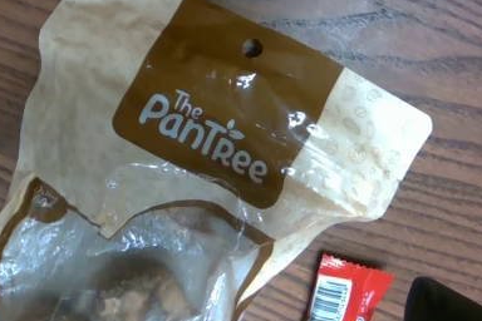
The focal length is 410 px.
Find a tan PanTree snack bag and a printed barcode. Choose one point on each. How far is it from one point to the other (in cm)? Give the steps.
Tan PanTree snack bag: at (212, 143), depth ≈ 15.4 cm
Printed barcode: at (332, 292), depth ≈ 18.9 cm
Offset in the image plane ≈ 9.0 cm
Depth offset = 18.9 - 15.4 = 3.5 cm
Distance = sqrt(offset in the image plane^2 + depth offset^2) = sqrt(9.0^2 + 3.5^2) = 9.7 cm
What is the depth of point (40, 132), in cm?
17.2
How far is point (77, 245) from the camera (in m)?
0.18
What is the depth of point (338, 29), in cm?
16.5
